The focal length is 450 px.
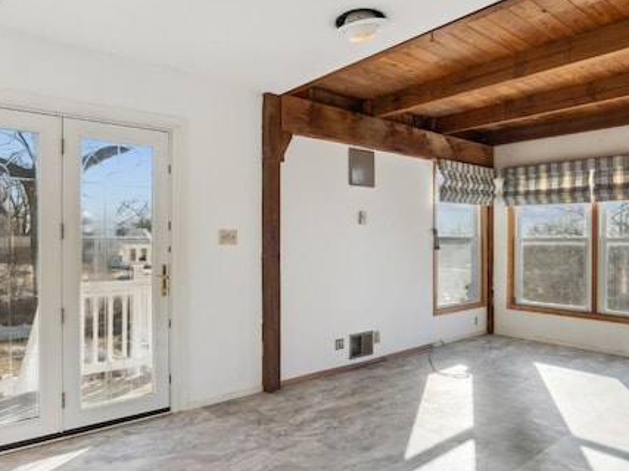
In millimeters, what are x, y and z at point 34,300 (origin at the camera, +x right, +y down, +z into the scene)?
(-1710, 400, 2540)

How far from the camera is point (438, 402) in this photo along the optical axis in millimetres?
3600

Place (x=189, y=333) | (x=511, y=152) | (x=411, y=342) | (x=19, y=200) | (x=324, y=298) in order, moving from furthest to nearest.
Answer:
(x=511, y=152)
(x=411, y=342)
(x=324, y=298)
(x=189, y=333)
(x=19, y=200)

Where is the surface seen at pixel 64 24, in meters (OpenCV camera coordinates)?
(-1.41, -1.19, 2.40)

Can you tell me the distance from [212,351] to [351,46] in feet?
7.71

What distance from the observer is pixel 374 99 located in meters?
4.58

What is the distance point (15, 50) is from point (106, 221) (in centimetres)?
113

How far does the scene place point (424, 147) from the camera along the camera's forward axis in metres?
5.33

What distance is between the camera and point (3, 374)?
242 cm

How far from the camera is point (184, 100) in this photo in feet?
10.6

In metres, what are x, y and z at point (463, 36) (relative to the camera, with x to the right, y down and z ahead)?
(0.98, -1.34, 3.24)

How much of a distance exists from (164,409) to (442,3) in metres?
3.06

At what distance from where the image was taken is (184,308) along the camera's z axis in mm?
3191

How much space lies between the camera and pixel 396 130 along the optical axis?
494 centimetres

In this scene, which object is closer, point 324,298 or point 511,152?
point 324,298

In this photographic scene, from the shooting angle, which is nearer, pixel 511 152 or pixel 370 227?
pixel 370 227

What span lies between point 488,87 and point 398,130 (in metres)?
1.25

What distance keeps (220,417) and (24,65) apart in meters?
2.61

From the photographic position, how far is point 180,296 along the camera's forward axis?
317 cm

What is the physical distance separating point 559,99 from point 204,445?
4300 millimetres

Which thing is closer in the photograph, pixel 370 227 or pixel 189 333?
pixel 189 333

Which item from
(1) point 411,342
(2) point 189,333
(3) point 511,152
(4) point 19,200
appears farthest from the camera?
(3) point 511,152

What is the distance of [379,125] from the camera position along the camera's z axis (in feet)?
15.5
